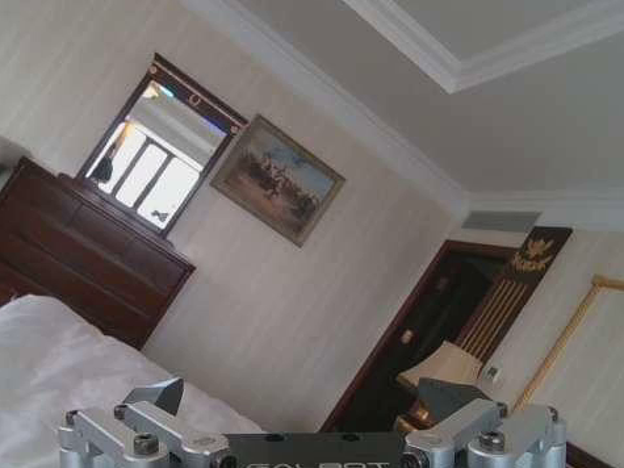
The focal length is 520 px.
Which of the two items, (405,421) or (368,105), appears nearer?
(405,421)

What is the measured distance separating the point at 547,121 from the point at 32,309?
8.130ft

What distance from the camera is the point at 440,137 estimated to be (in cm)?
353.5

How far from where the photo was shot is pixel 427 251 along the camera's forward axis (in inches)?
159.84

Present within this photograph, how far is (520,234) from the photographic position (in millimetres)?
3371

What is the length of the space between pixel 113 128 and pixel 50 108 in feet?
1.312

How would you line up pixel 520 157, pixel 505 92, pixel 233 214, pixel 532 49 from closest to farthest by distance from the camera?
pixel 532 49 → pixel 505 92 → pixel 520 157 → pixel 233 214

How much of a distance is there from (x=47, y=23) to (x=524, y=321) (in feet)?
10.889

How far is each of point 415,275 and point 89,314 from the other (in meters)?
2.376

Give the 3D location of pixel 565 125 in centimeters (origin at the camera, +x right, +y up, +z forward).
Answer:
(122.8, 52.3, 265.4)

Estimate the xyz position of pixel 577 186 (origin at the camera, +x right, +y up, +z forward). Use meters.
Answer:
(1.507, 0.268, 3.092)

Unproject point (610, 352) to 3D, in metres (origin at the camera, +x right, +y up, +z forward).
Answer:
(1.306, -0.526, 2.336)

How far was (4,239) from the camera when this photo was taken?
2.754 metres

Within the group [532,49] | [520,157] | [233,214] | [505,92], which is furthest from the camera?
[233,214]

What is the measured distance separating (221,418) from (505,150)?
95.86 inches

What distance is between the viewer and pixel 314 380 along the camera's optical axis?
12.596 feet

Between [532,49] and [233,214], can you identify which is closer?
[532,49]

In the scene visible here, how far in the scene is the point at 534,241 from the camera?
3.168 meters

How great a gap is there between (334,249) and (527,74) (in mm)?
1793

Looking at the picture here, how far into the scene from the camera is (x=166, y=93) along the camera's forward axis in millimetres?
3372

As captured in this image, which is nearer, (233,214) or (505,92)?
(505,92)

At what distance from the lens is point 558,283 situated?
2.846m

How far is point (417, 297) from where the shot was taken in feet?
12.758
